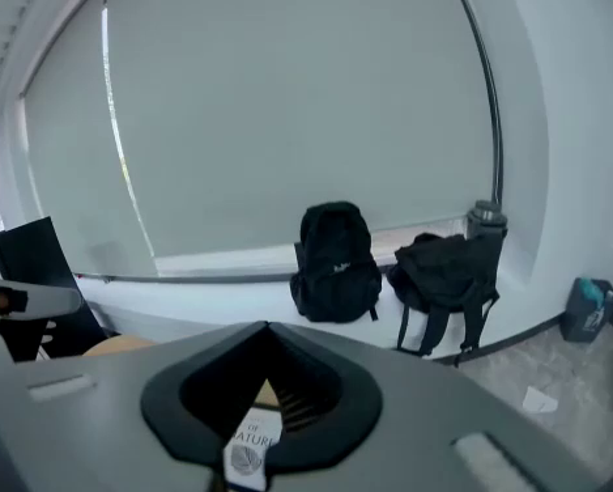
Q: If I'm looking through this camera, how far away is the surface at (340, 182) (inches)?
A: around 28.3 inches
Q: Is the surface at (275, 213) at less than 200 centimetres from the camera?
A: yes
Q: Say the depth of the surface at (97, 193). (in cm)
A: around 75.4 centimetres
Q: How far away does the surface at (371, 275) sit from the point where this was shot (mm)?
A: around 731 millimetres
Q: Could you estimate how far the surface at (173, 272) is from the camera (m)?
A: around 1.055 metres
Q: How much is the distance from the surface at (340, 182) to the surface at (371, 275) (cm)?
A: around 36.0 centimetres
